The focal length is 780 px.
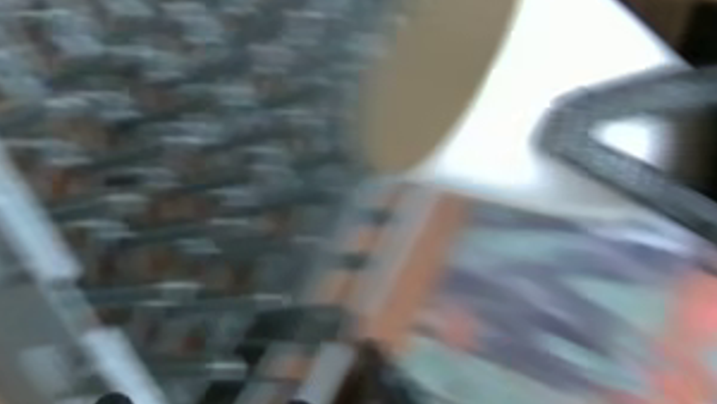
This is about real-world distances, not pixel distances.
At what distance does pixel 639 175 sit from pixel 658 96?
0.069 ft

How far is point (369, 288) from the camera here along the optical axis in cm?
52.5

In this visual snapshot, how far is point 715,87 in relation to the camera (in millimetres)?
214

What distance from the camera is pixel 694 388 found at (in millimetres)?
1035

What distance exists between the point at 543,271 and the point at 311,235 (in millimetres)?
582

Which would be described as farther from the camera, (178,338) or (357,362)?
(357,362)

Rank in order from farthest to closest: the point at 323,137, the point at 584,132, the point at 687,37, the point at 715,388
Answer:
the point at 715,388 → the point at 323,137 → the point at 687,37 → the point at 584,132

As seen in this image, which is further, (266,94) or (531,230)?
(531,230)

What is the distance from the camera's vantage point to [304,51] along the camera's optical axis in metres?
0.60

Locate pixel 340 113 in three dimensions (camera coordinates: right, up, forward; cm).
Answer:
(-1.6, 7.1, 63.2)

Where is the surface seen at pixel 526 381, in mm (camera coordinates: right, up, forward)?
(224, -245, 1145)

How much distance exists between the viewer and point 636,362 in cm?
106.4

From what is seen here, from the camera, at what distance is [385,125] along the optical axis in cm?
23.1

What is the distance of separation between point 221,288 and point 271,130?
127mm

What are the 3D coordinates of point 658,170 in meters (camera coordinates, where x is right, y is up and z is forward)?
(0.079, 0.009, 0.226)

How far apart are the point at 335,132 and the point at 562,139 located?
0.42 m

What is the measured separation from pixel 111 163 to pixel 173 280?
0.267 ft

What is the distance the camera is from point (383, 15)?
2.295 feet

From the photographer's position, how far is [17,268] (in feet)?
1.00

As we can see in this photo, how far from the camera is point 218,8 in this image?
1.739ft

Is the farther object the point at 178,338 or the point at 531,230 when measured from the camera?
the point at 531,230

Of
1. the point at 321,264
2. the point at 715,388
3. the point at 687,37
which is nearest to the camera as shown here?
the point at 687,37

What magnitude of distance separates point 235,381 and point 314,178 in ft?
0.59
